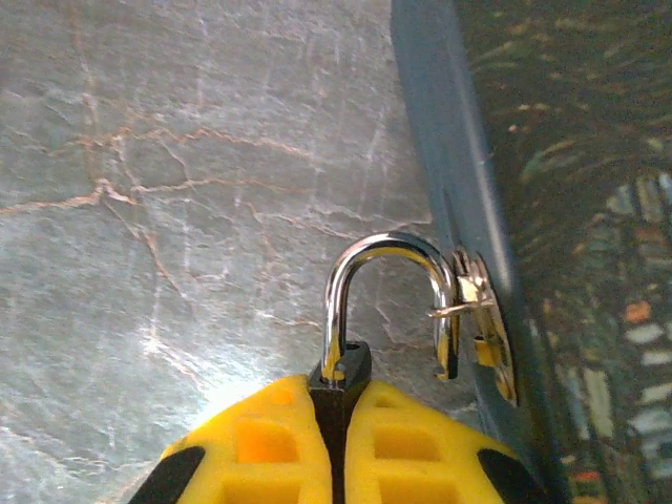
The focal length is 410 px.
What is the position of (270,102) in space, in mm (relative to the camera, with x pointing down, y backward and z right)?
(-45, -126, -21)

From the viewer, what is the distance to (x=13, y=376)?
139 mm

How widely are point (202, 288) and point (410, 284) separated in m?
0.065

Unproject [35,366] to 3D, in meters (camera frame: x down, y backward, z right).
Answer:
(0.040, -0.138, -0.103)

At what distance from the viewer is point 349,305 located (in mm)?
126

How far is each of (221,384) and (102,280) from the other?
0.170 feet

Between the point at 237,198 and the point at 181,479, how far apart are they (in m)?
0.086

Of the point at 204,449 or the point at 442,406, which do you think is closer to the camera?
the point at 204,449

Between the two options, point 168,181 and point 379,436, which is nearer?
point 379,436

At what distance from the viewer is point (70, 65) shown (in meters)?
0.132

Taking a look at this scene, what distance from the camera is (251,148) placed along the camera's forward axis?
127mm

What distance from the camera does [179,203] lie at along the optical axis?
130mm

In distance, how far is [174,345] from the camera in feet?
0.434

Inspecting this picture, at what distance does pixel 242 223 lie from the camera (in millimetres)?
128

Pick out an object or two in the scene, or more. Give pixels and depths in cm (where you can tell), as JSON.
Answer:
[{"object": "brass hasp", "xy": [478, 316]}, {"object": "blue painted box", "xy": [440, 158]}, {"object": "padlock", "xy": [343, 370], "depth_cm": 8.7}, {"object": "silvery shackle", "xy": [387, 249], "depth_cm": 8.2}]

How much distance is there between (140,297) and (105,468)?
6.0 cm

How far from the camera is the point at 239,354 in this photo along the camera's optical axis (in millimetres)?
130
